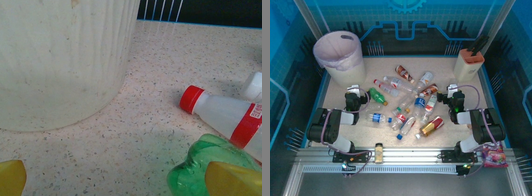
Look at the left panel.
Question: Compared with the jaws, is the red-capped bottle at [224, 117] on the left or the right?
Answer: Right

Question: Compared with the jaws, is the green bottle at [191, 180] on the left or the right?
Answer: Right

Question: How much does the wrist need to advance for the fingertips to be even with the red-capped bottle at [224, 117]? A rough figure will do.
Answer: 0.09 m

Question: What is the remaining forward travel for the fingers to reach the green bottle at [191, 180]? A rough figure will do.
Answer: 0.02 m

